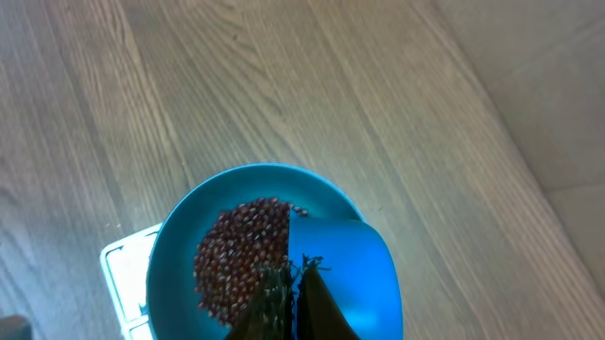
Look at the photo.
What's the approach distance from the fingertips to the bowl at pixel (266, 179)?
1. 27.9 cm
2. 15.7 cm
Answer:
2
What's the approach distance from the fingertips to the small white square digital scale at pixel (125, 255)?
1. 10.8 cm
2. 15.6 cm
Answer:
2
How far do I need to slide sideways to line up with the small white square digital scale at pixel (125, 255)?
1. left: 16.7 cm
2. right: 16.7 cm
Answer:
1
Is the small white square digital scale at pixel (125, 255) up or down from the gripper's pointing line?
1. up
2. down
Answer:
2
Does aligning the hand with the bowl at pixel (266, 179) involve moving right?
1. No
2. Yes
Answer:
1
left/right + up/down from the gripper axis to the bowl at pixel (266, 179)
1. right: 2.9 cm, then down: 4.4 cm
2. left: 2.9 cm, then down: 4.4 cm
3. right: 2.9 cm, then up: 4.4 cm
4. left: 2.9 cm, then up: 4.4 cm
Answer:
2
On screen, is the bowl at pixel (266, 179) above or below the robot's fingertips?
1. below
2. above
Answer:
2
